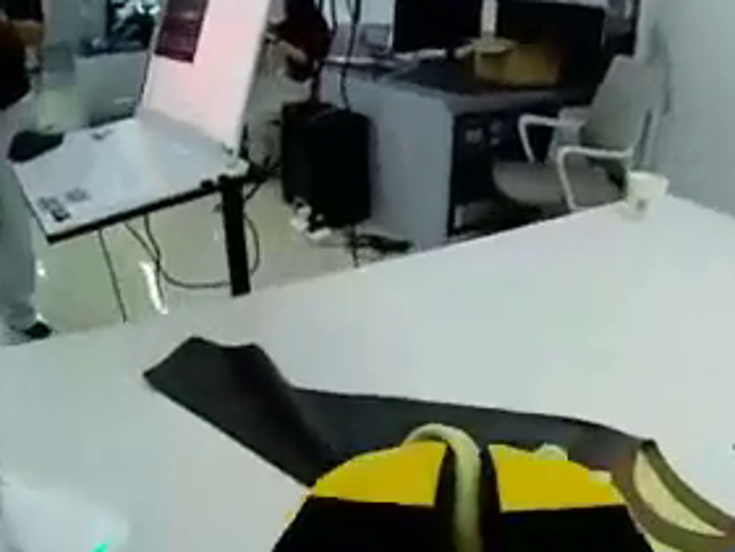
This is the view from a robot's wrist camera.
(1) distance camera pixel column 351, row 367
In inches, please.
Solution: Approximately 21.2 in.
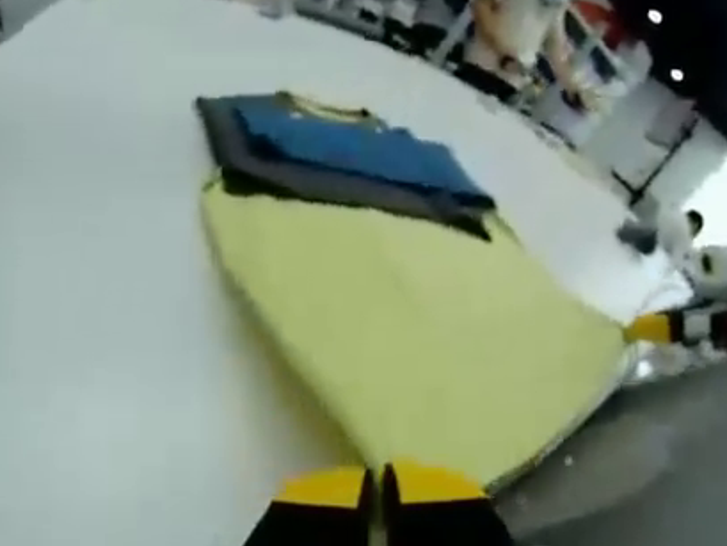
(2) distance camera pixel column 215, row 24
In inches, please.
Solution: Approximately 23.2 in.
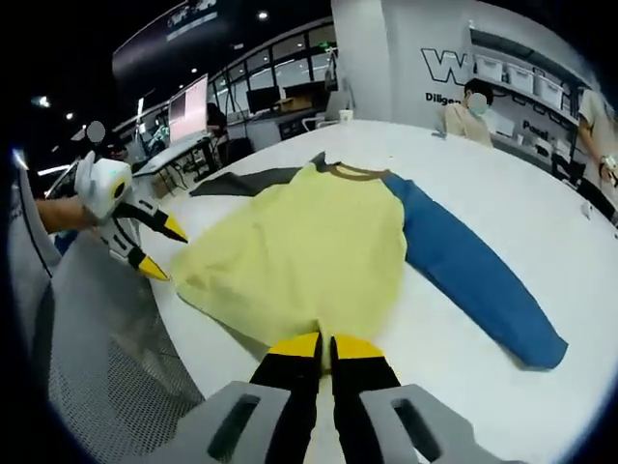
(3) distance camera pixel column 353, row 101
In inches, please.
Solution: Approximately 86.6 in.
